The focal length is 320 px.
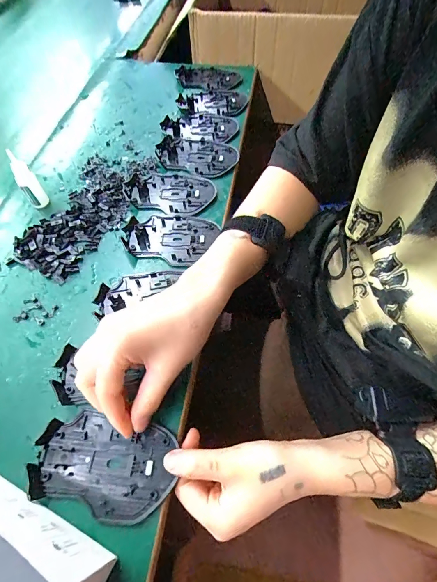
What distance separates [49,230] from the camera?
380 mm

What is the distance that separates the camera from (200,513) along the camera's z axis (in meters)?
0.241

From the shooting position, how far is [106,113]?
0.530m

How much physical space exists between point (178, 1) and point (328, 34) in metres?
0.516

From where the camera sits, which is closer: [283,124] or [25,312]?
[25,312]

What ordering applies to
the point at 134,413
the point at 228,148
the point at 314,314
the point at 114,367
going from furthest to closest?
1. the point at 228,148
2. the point at 314,314
3. the point at 134,413
4. the point at 114,367

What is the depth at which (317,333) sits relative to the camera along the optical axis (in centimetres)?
42.1

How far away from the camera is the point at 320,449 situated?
263mm

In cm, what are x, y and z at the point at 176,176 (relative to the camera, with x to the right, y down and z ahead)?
(-5.9, -16.1, 44.3)

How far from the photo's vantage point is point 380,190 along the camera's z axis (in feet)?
0.882

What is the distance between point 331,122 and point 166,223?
21.1 cm

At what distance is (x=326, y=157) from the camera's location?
31.0 centimetres

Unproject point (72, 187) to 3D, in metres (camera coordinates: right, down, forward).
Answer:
(-0.202, -0.143, 0.435)

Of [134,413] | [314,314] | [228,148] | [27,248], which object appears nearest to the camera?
[134,413]

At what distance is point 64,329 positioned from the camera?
1.068 ft

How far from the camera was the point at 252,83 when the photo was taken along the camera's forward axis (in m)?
0.582

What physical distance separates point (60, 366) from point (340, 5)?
1.084 m

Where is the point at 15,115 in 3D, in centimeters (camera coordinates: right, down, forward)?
(-57.9, -50.1, 89.8)

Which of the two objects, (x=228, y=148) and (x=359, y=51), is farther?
(x=228, y=148)

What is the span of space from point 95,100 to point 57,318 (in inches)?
16.53

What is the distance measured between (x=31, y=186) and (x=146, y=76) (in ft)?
1.230

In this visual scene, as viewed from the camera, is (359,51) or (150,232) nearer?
(359,51)

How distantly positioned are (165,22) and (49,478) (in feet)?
3.276
